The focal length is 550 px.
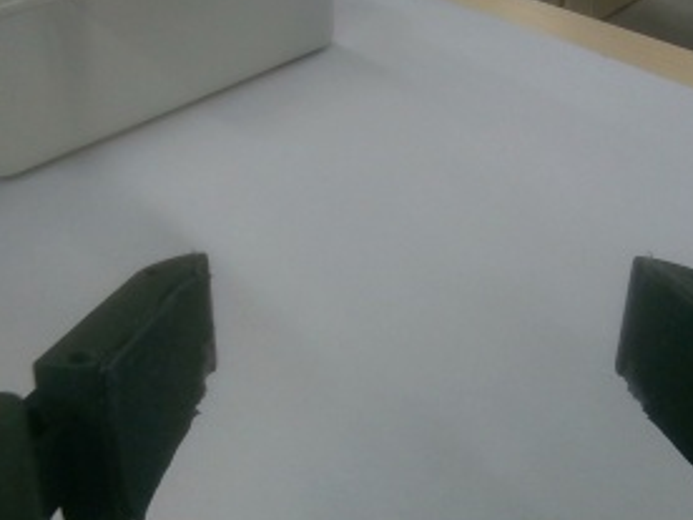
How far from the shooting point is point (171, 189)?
31.6 cm

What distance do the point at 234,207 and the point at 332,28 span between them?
18.7 centimetres

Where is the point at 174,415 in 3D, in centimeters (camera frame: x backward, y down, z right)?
(-8.2, 2.3, -2.5)

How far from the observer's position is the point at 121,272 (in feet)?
0.90

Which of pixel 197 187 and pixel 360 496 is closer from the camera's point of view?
pixel 360 496

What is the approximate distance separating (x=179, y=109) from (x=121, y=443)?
1.114 ft

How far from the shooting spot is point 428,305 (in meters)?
0.25

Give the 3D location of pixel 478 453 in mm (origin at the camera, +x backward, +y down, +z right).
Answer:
(-203, 72, 49)

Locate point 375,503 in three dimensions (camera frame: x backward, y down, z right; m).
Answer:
(-0.194, 0.086, 0.010)

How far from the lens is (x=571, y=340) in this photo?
23.1 cm

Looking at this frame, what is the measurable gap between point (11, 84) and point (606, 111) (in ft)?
1.15

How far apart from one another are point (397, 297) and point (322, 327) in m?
0.04

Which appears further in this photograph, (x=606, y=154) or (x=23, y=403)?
(x=606, y=154)

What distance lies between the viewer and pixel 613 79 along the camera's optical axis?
0.37m

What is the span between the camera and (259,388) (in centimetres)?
22.8

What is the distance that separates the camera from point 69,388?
0.07 meters

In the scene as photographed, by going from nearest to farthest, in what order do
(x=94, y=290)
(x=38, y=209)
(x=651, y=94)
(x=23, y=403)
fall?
(x=23, y=403) → (x=94, y=290) → (x=38, y=209) → (x=651, y=94)

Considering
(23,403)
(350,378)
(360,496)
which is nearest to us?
(23,403)

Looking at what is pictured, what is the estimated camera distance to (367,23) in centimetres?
44.3

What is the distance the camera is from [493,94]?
36.2 cm

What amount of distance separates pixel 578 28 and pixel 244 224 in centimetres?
36.1

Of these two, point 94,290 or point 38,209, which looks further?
point 38,209

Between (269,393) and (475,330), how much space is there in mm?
92
